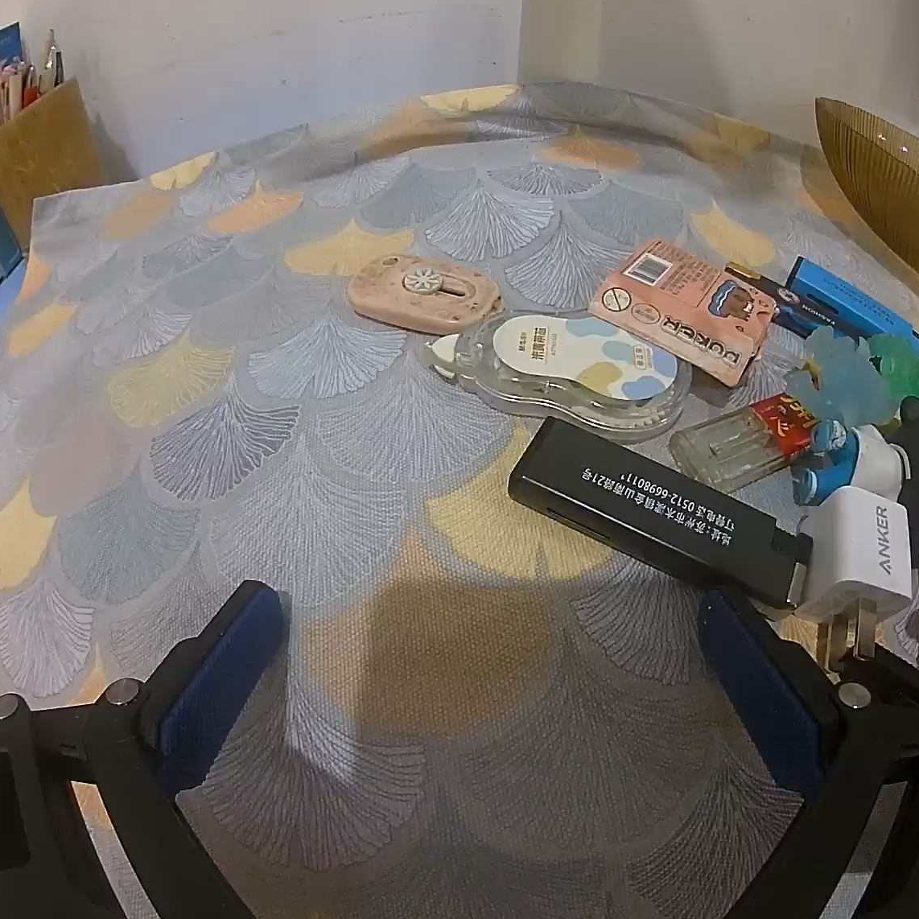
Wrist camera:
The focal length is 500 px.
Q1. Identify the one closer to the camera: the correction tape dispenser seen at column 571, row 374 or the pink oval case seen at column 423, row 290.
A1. The correction tape dispenser

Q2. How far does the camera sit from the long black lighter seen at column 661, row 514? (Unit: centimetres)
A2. About 11.4 centimetres

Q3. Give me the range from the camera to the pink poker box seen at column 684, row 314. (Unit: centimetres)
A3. About 14.6 centimetres

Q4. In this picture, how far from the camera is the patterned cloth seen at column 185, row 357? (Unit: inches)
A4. About 6.4 inches

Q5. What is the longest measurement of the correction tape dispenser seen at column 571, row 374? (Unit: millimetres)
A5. About 75 millimetres

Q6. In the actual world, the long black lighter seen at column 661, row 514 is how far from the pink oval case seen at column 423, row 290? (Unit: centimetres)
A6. About 11.0 centimetres

